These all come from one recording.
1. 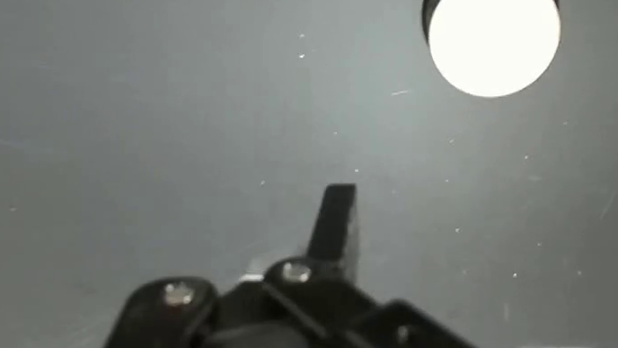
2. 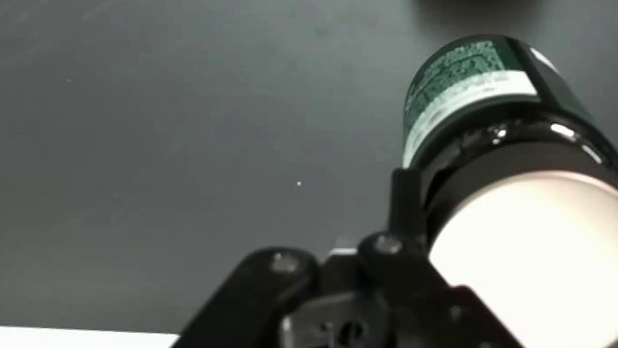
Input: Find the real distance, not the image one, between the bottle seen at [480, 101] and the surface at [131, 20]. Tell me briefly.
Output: Straight line: 8.6 inches.
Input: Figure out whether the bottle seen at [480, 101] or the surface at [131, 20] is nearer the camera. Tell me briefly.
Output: The bottle seen at [480, 101] is closer to the camera.
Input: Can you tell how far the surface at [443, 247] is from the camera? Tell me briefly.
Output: Estimated at 5.9 inches.
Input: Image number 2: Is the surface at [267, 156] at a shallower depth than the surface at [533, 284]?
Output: nope
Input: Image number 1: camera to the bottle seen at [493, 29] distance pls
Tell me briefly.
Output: It's about 10.3 inches away.
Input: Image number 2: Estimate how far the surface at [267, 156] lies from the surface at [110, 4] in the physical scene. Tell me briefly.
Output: 4.3 inches
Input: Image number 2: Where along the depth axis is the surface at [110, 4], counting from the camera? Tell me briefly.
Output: Somewhere near 13.2 inches.
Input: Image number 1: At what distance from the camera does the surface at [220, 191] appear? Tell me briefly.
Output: It's roughly 18.6 inches from the lens.
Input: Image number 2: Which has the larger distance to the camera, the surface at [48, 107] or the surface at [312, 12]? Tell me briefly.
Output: The surface at [48, 107] is farther.
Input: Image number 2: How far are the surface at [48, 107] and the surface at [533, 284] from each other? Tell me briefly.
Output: roughly 11.8 inches
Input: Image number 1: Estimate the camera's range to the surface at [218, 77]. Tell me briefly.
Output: 16.9 inches from the camera.
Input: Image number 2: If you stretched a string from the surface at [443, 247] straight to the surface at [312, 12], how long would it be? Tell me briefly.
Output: Roughly 7.7 inches.
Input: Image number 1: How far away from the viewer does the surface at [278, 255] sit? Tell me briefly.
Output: Looks like 19.3 inches.
